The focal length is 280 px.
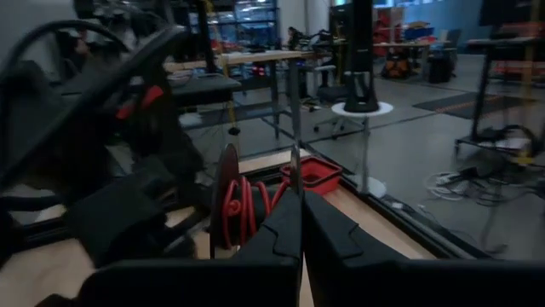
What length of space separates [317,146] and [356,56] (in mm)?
1317

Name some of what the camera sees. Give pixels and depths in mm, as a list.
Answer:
- small coil (230, 203): 120 mm

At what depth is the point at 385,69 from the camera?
18.666 feet

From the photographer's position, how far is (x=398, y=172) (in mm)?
2321

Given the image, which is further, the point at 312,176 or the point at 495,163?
the point at 495,163

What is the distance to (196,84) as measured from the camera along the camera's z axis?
1078 millimetres

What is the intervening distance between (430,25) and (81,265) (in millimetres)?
6031

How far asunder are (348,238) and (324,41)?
4141 millimetres

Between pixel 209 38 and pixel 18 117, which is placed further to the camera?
pixel 209 38

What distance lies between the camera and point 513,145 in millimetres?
2073

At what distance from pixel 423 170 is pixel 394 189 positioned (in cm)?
42.5

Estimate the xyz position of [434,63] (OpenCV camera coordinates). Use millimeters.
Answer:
(2896, -1652, 4965)

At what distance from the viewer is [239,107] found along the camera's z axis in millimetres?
3115

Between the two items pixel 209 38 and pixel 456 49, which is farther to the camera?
pixel 456 49

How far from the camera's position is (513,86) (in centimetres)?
355.8

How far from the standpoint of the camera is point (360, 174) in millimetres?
2081

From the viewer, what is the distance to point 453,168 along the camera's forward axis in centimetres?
231.0

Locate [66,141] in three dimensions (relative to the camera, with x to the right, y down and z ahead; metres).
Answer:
(-0.146, -0.010, 0.192)
